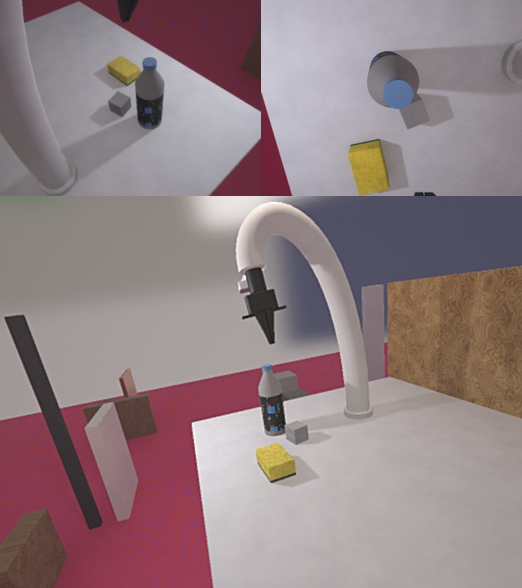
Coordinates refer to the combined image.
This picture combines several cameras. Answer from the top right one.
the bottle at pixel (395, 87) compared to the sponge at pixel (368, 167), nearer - The bottle.
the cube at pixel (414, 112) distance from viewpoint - 40 cm.
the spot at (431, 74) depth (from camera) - 43 cm.
